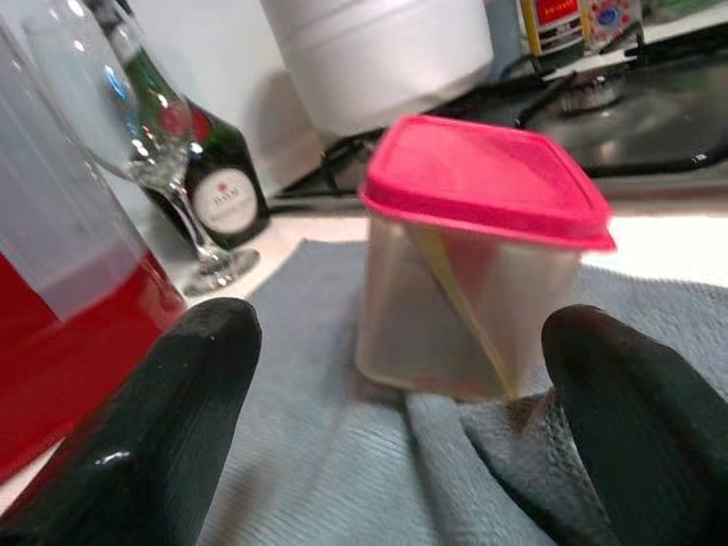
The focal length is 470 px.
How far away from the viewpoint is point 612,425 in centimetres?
7.5

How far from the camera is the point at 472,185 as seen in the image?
4.57 inches

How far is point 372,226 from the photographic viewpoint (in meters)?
0.119

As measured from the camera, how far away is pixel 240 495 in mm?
149

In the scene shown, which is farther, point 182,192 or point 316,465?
point 182,192

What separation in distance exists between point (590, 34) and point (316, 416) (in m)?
0.522

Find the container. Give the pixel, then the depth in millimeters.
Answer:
(478,249), 110 millimeters

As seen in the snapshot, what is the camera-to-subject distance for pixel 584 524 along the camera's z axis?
0.091 metres

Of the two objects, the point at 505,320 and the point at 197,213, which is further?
the point at 197,213

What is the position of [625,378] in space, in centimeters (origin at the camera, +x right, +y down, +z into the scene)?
(4.0, 1.6, 7.1)

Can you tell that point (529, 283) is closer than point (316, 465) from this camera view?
Yes

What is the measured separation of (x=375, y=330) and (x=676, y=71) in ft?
1.026

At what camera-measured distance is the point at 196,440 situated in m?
0.068

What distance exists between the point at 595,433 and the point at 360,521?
0.226ft

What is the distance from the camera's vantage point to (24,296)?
217 mm

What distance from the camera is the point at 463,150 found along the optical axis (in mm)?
144

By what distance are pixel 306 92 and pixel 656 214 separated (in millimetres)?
302

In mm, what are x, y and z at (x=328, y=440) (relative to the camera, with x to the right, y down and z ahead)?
(-13, 55, 152)
